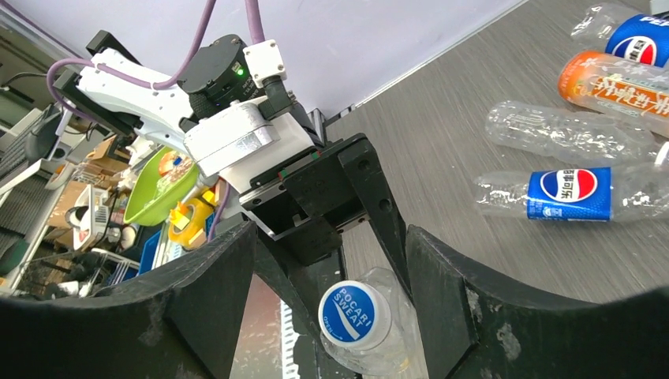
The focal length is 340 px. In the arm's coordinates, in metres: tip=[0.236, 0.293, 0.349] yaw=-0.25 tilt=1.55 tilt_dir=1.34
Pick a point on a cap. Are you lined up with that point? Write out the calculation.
Cap: pixel (354, 308)
Going straight down, the gripper lands at: (496, 363)
Error right in the picture ≈ -0.004 m
Error up in the picture ≈ -0.027 m, ignoring height (the point only appears above the landing spot because of the viewpoint)
Picture right, in the arm's axes = (cos(yaw), sin(yaw)) = (cos(-0.25), sin(-0.25)) = (0.969, -0.247)
Picture up, in the arm's axes = (-sin(yaw), cos(yaw)) = (0.247, 0.969)
Move = error right × picture right + error up × picture up = -0.004 × (0.969, -0.247) + (-0.027) × (0.247, 0.969) = (-0.011, -0.025) m
Goal = tip + move = (0.236, 0.293) + (-0.011, -0.025) = (0.225, 0.268) m
Length of the move = √((-0.011)² + (-0.025)²) = 0.027 m
Lined up (within 0.02 m)? 0.027 ≥ 0.02, so no
